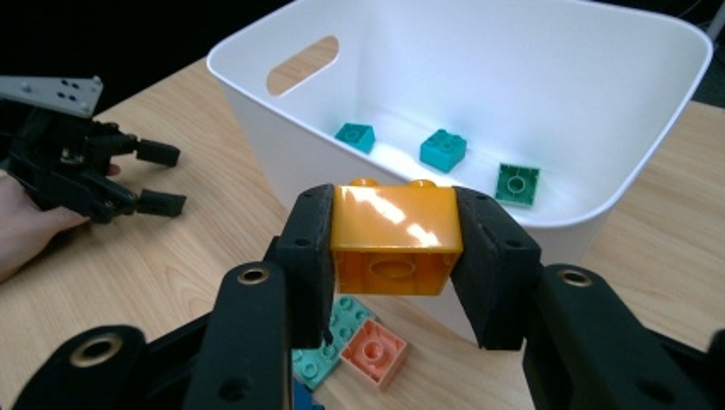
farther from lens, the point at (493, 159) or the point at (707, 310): the point at (493, 159)
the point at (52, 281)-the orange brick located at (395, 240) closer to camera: the orange brick located at (395, 240)
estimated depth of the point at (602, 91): 0.247 m
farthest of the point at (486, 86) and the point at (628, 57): the point at (486, 86)
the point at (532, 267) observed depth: 0.072 m
